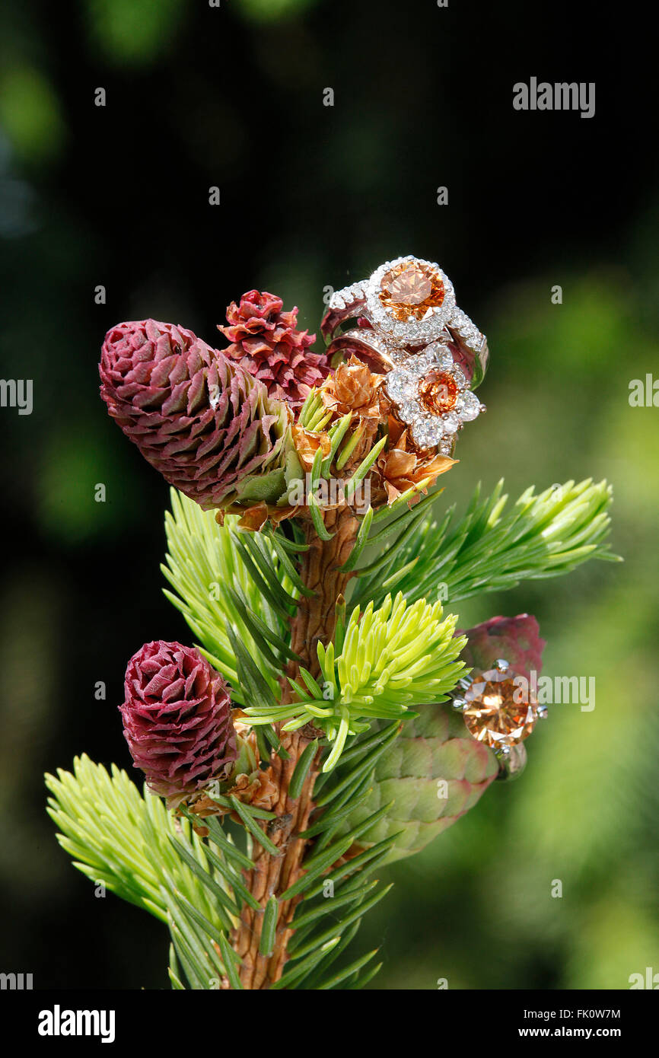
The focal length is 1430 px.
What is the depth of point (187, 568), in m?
0.209
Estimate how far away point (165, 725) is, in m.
0.178
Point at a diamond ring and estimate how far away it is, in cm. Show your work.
Pixel: (409, 312)
Edge pixels: (335, 291), (485, 339)
Size in pixels = √((485 − 335)² + (339 − 291)²) = 157 px
Actual size ≈ 2.1 cm
Distance from the camera = focal length × actual size / size in pixels = 1430 × 2.1 / 157 = 19.1 cm
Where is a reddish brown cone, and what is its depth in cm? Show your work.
Pixel: (273, 347)
Edge pixels: (235, 301), (308, 393)
Size in pixels = √((308 − 235)² + (393 − 301)²) = 117 px
Actual size ≈ 1.5 cm
Distance from the camera = focal length × actual size / size in pixels = 1430 × 1.5 / 117 = 18.3 cm
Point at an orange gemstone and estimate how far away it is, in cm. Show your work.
Pixel: (498, 709)
Edge pixels: (474, 672), (518, 742)
Size in pixels = √((518 − 474)² + (742 − 672)²) = 83 px
Actual size ≈ 1.2 cm
Distance from the camera = focal length × actual size / size in pixels = 1430 × 1.2 / 83 = 20.7 cm
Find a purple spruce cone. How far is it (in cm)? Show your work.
Pixel: (176, 721)
Edge pixels: (160, 640), (194, 792)
Size in pixels = √((194 − 160)² + (792 − 640)²) = 156 px
Actual size ≈ 2.0 cm
Distance from the camera = focal length × actual size / size in pixels = 1430 × 2.0 / 156 = 18.3 cm
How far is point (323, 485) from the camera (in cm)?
18.2
